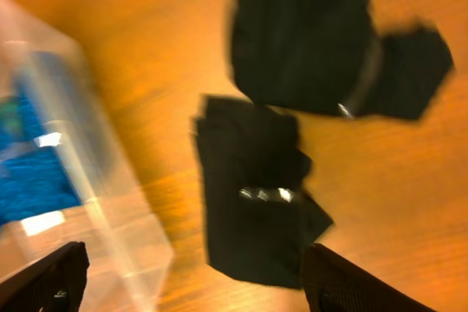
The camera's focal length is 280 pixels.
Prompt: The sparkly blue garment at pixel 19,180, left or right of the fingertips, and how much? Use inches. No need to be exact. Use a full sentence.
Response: Measured sideways from the fingers, the position of the sparkly blue garment at pixel 19,180 is 10 inches left.

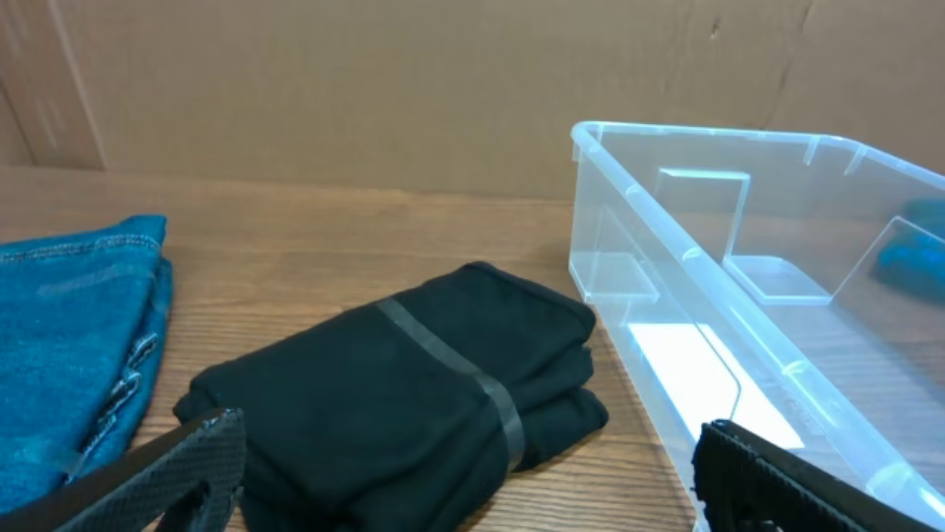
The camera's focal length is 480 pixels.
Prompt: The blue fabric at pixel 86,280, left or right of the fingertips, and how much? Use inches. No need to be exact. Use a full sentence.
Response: Measured sideways from the fingers, the position of the blue fabric at pixel 86,280 is 10 inches left.

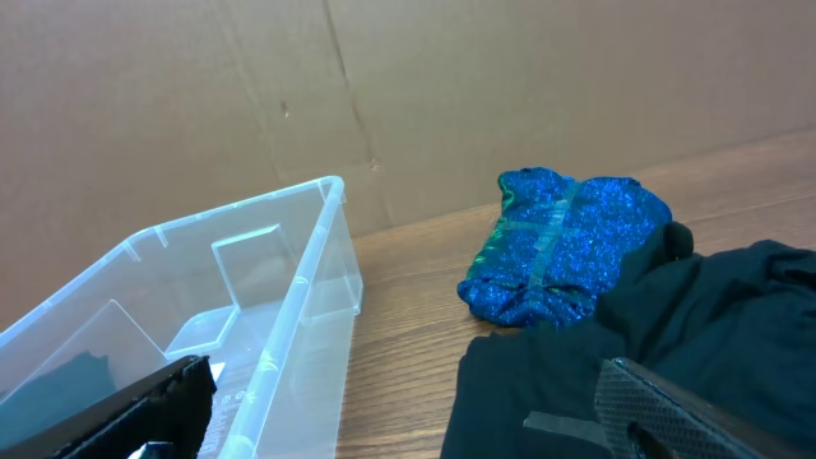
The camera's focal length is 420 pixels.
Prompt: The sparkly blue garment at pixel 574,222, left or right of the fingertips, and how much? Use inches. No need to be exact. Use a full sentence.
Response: Measured sideways from the fingers, the position of the sparkly blue garment at pixel 574,222 is 7 inches right.

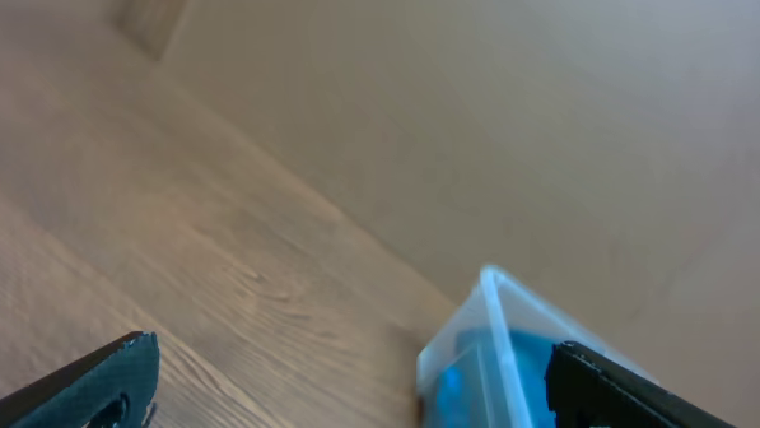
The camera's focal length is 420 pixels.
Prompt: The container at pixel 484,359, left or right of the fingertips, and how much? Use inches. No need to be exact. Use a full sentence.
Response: Measured sideways from the fingers, the position of the container at pixel 484,359 is 4 inches right.

